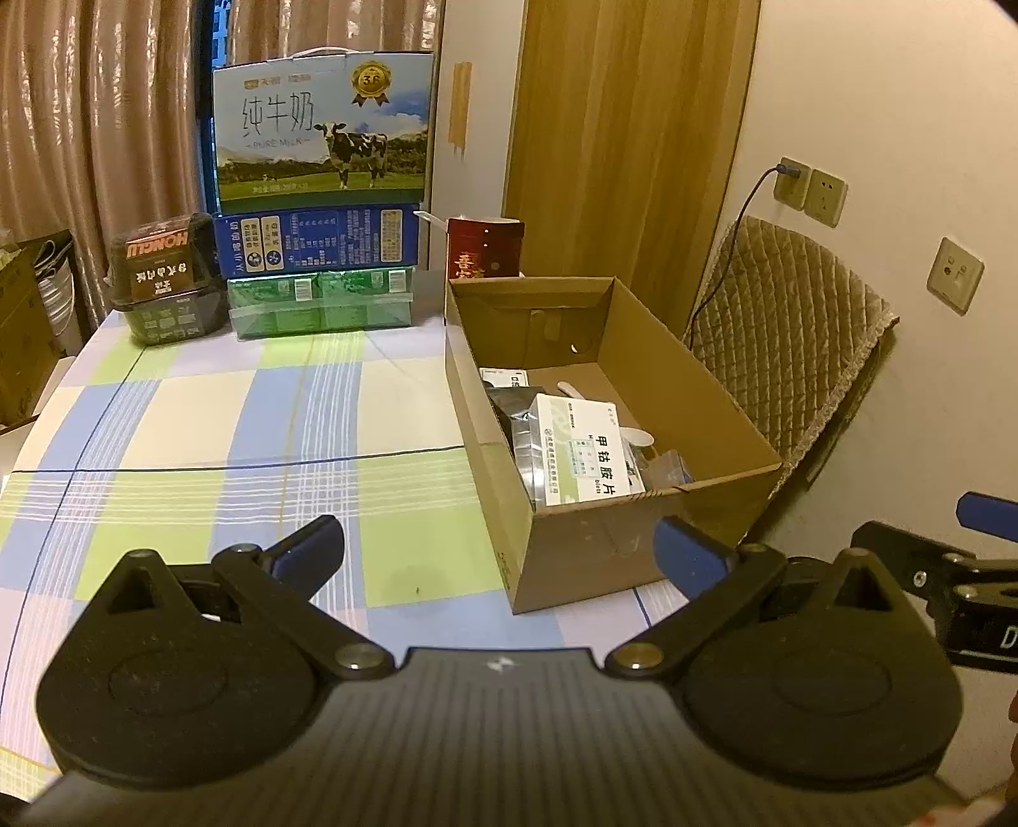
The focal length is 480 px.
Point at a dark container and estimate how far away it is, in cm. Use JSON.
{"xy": [167, 280], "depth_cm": 52.1}
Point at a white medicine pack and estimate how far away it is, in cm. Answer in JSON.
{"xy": [583, 452], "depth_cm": 35.5}
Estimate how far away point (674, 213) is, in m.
0.886
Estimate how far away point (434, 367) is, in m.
0.600
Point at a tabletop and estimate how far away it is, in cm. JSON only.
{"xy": [191, 408], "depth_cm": 49.0}
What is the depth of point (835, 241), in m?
0.641
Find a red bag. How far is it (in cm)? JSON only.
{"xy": [485, 249], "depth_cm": 59.5}
